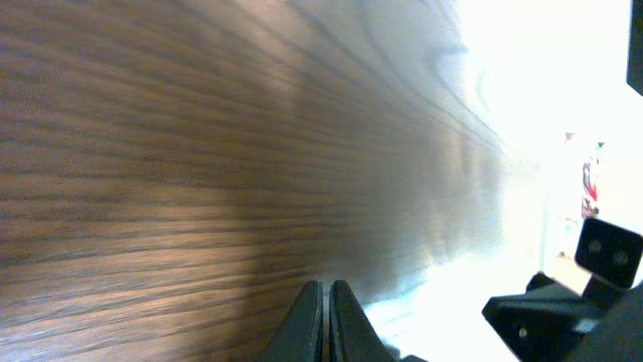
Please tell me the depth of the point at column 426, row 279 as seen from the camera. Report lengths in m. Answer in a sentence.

The depth of the point at column 426, row 279 is 0.306 meters.

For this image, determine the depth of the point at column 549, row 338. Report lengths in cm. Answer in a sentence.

The point at column 549, row 338 sits 21.1 centimeters from the camera.

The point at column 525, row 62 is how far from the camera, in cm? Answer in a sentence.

The point at column 525, row 62 lies at roughly 55.8 centimeters from the camera.

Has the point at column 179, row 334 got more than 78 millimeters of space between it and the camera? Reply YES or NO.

YES

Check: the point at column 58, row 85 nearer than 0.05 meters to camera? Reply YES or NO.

NO

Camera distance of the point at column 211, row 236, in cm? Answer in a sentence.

Relative to the camera, the point at column 211, row 236 sits at a depth of 13.4 centimeters.

